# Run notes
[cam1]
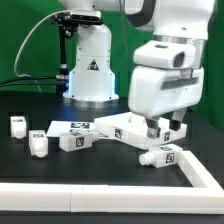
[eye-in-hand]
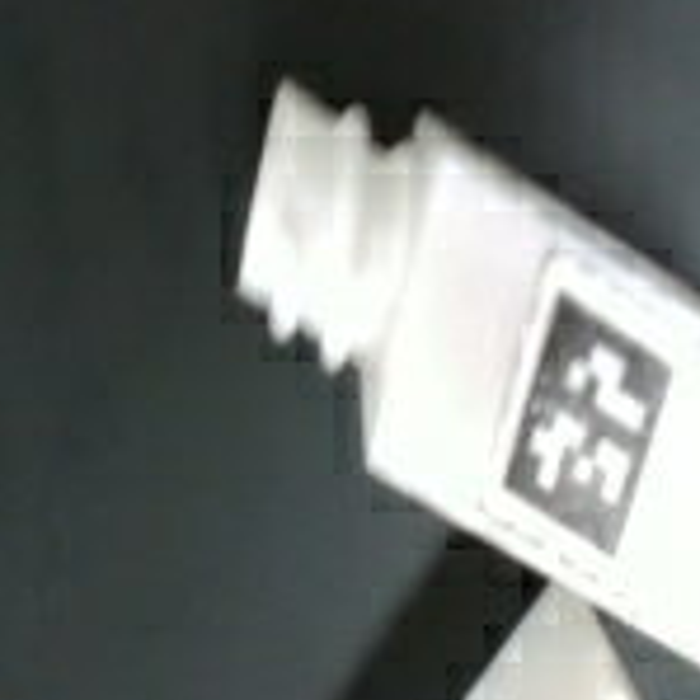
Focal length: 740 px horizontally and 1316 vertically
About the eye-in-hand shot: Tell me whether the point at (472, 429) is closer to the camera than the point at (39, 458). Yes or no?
yes
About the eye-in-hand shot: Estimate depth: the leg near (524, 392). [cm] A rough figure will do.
12
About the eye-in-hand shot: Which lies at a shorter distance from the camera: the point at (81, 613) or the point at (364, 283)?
point at (364, 283)
